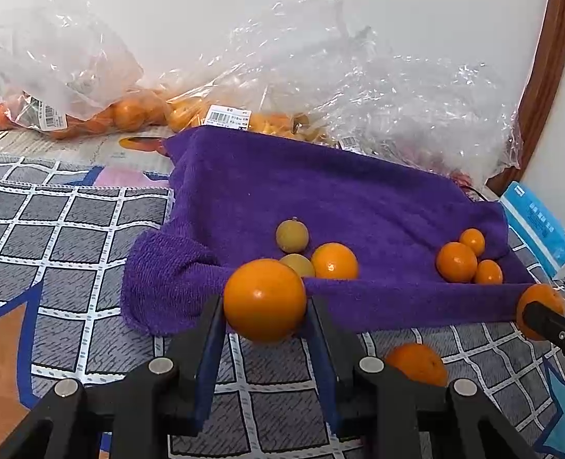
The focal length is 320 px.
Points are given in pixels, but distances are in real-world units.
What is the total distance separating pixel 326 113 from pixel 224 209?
0.724ft

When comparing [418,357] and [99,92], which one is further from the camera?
[99,92]

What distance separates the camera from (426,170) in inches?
16.17

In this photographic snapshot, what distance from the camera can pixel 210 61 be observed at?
343mm

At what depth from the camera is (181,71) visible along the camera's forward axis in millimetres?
358

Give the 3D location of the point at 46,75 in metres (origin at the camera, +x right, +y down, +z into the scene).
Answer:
(-0.198, -0.131, 0.191)

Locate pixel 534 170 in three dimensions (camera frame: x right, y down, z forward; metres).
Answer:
(0.585, -0.131, 0.554)

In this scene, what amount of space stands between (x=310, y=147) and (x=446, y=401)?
303 millimetres

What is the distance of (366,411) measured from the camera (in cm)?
6.6

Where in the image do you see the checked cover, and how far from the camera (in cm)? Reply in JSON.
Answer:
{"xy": [11, 227], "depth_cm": 16.9}

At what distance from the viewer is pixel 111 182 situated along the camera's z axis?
245 mm

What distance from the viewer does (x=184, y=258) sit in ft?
0.486

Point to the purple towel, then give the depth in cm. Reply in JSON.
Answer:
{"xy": [322, 186], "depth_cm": 33.2}

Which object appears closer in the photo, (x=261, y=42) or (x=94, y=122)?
(x=94, y=122)

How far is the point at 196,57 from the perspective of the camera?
38.0 centimetres

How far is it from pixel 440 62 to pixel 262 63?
0.720 ft

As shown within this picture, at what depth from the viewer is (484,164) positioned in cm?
48.4

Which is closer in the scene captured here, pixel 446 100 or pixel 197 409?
pixel 197 409

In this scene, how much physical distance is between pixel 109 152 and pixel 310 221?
0.693 ft
